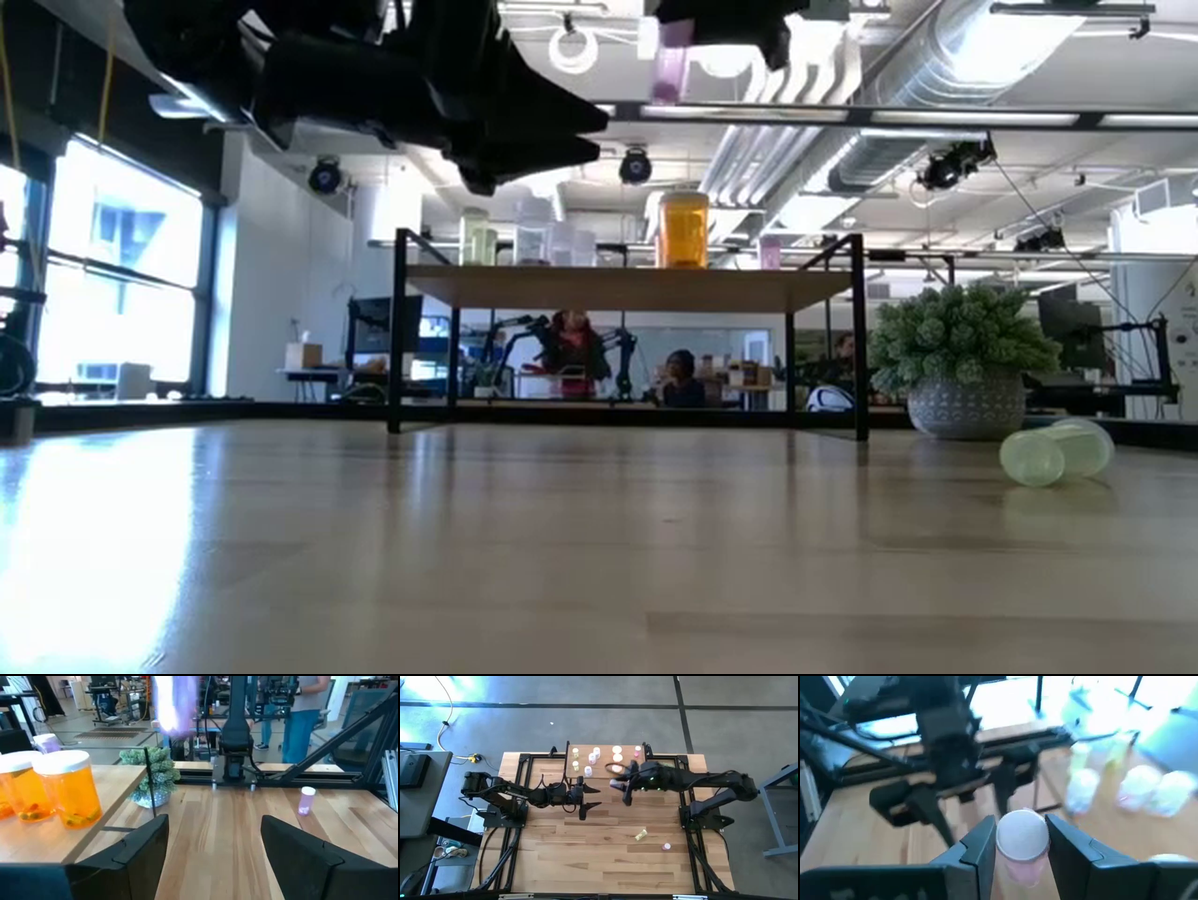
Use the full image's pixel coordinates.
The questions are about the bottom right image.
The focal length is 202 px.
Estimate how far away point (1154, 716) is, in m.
2.469
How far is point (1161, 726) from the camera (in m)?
2.306
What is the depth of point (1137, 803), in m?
0.283
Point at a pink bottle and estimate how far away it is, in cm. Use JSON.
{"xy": [1021, 847], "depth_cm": 9.0}
